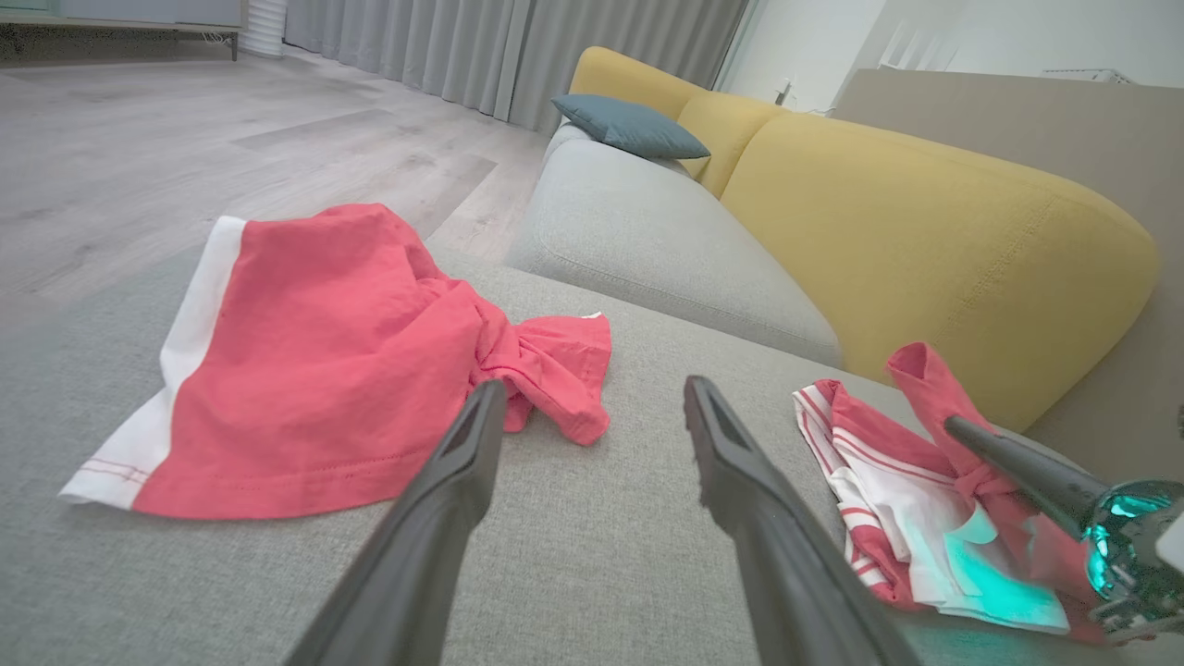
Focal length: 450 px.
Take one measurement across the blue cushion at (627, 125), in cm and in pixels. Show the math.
Physical size ~ 65.2 cm
Opposite edges: (552, 99), (708, 154)
Size in the image = sqrt((708 - 552)**2 + (154 - 99)**2) = 165 px
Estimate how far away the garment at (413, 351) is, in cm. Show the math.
Physical size ~ 25.0 cm
Opposite edges: (163, 376), (609, 332)
Size in the image = sqrt((609 - 163)**2 + (376 - 332)**2) = 448 px
Depth = focal length * physical size / size in the image = 450 * 25.0 / 448 = 25.1 cm
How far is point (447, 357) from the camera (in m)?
0.221
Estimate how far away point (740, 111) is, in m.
1.704
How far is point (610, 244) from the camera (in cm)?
67.7
